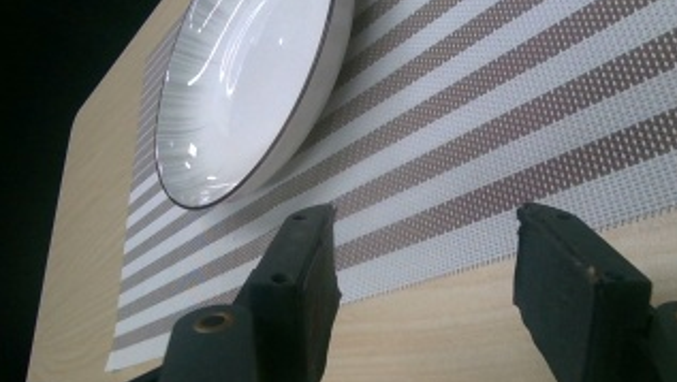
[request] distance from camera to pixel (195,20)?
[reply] ~0.324 m.
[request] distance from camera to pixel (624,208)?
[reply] ~0.122 m.
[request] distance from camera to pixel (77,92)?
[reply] ~1.380 m.
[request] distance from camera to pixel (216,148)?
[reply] ~0.301 m.
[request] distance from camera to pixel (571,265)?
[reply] ~0.068 m.
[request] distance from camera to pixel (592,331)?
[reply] ~0.062 m.
